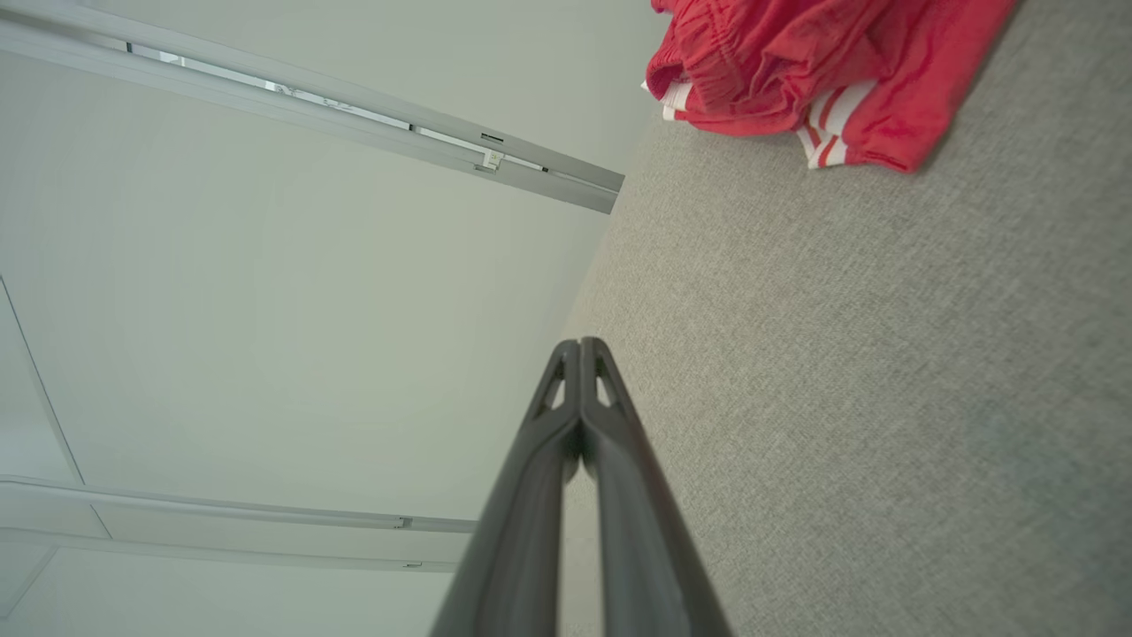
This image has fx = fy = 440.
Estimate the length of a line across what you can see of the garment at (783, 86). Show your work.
True size ≈ 14.1 cm
Opposite edges: (646, 86), (967, 86)
Apparent size = 967 - 646 = 321 px
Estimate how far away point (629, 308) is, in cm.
33.1
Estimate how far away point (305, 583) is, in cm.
107.9
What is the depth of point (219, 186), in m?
0.68
